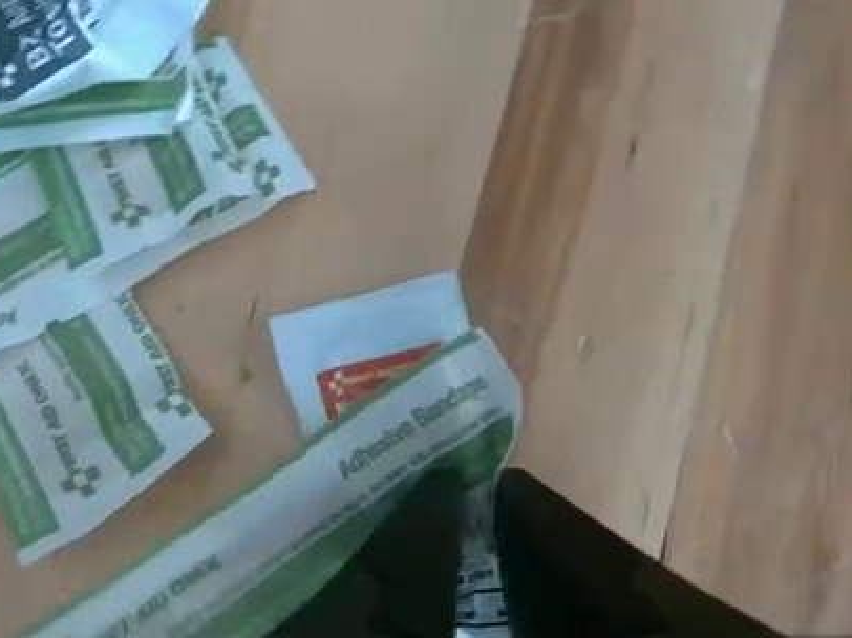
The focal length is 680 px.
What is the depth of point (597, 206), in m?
0.108
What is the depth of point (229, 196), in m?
0.105
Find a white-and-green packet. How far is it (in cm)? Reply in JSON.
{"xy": [82, 418], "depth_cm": 9.8}
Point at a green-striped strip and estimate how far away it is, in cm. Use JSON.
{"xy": [22, 500], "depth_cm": 9.8}
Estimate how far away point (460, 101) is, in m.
0.110
